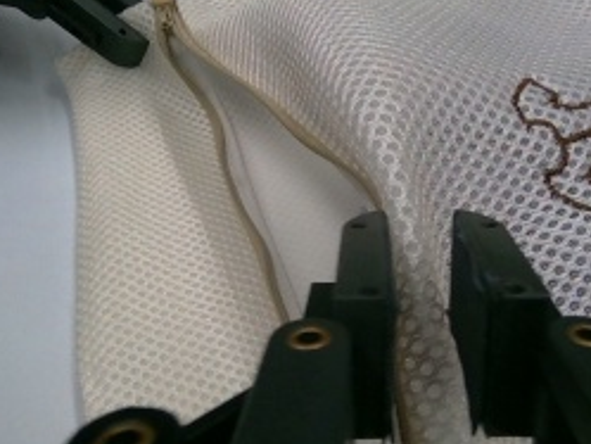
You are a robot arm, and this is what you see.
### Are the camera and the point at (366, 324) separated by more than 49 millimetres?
Yes.

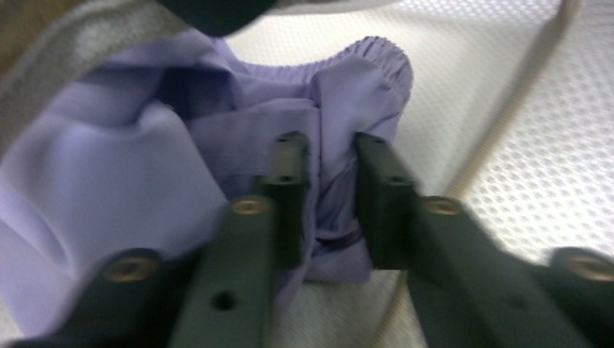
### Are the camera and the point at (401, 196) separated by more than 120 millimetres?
No.

